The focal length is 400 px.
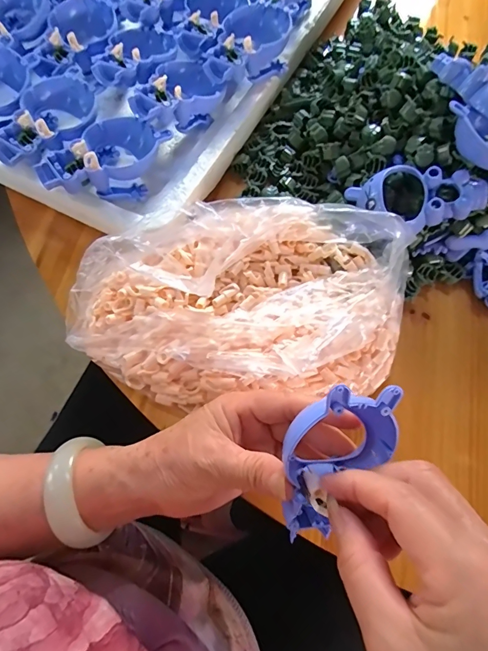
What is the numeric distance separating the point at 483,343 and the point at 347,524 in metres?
0.23

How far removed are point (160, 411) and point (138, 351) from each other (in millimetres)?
48

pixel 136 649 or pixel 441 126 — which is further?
pixel 441 126

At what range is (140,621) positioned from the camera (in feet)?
0.93

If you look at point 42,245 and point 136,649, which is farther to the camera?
point 42,245

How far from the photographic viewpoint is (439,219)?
319 millimetres

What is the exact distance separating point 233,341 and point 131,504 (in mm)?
124

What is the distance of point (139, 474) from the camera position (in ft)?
0.77

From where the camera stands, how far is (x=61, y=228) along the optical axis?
0.35 metres

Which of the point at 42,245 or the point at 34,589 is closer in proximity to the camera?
the point at 34,589

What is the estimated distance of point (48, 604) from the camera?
20.7 centimetres

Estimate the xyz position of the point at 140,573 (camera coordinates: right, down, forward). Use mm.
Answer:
(-88, 210, 336)

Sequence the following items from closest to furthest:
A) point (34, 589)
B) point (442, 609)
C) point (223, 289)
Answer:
point (442, 609), point (34, 589), point (223, 289)

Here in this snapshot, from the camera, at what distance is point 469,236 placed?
1.074ft

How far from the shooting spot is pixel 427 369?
0.32 m

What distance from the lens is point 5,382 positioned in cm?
109.1

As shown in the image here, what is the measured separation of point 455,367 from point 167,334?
9.19 inches

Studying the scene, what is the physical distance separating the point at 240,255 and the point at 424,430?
0.652ft

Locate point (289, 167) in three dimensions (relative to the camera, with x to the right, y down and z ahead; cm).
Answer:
(4.3, -14.9, 37.4)

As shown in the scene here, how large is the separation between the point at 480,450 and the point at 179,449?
0.23 m

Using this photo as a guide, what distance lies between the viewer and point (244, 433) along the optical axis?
241 mm

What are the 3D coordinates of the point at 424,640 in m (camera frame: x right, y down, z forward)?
(0.062, 0.107, 0.135)

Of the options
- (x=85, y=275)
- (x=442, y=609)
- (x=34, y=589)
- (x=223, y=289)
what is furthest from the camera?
(x=223, y=289)
